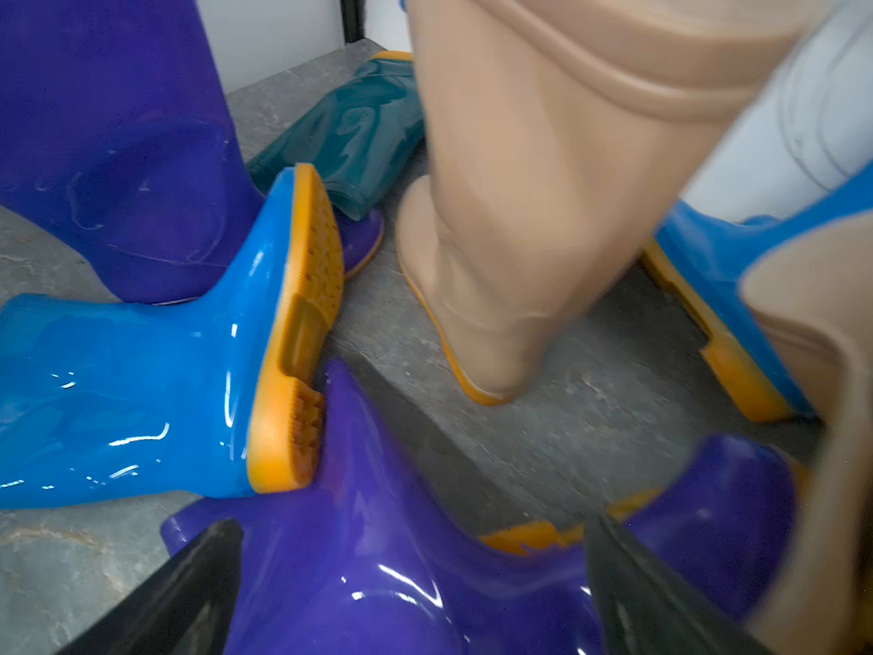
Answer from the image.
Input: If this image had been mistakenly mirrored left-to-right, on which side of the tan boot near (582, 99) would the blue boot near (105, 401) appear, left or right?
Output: Right
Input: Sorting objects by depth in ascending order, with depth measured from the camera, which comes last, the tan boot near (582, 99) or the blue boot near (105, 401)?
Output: The blue boot
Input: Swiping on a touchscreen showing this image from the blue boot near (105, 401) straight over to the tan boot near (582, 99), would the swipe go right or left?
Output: Right
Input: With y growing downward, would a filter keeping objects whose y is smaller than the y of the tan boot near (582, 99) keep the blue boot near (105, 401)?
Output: No
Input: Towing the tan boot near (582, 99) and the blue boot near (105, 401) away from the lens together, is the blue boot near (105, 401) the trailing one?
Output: No
